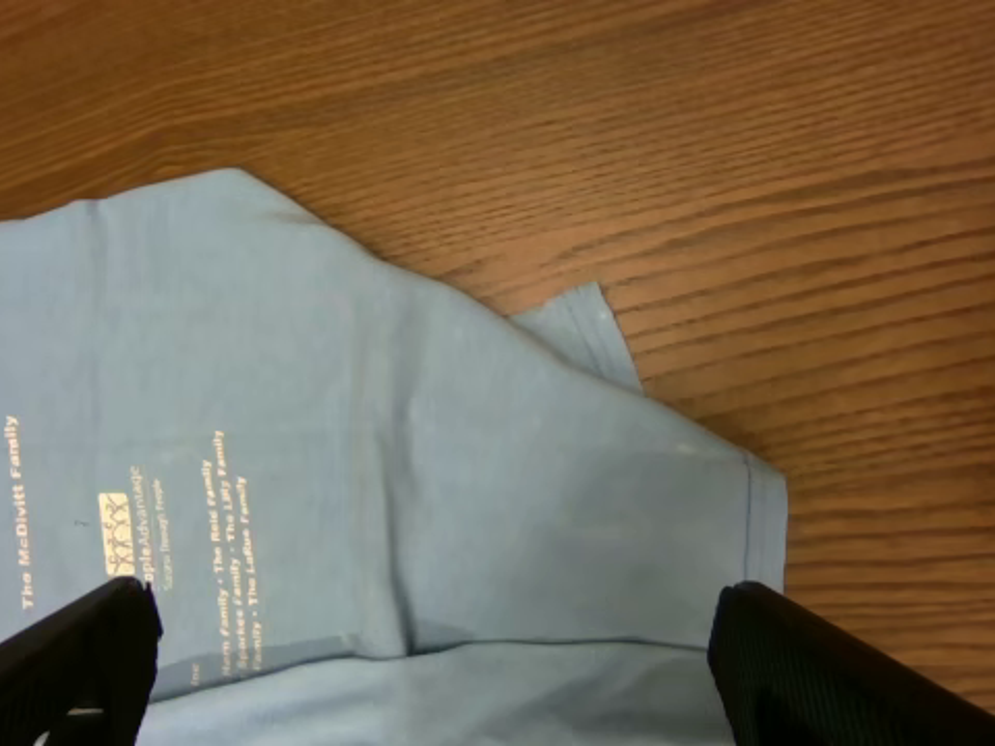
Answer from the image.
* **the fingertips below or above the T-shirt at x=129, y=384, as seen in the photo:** Below.
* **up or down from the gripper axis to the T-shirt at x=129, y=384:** Down.
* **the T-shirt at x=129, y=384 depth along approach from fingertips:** 0.231 metres.
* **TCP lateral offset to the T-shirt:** 0.155 metres left.
